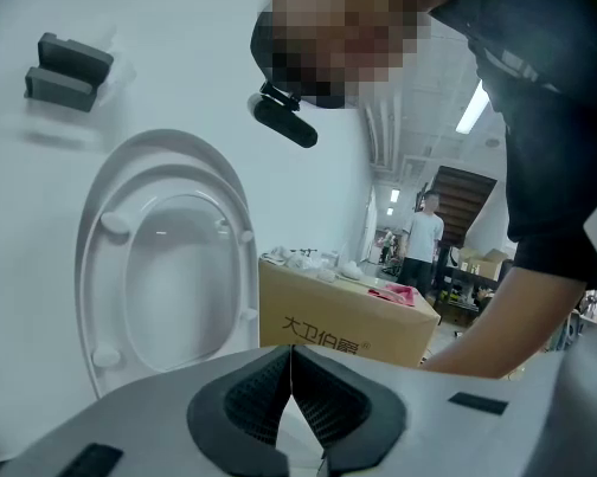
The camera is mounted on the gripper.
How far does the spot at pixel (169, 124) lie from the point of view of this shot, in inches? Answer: Roughly 15.8 in from the viewpoint.
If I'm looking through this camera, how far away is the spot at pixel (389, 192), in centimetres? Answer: About 439.3 cm from the camera.
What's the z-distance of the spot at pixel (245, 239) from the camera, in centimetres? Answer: The spot at pixel (245, 239) sits about 40.5 cm away.
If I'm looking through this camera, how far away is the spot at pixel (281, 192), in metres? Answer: The spot at pixel (281, 192) sits about 0.971 m away.
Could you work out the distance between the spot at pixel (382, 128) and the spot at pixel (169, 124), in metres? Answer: Around 3.420 m, point to point.
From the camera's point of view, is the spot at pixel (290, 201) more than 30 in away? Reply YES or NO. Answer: YES
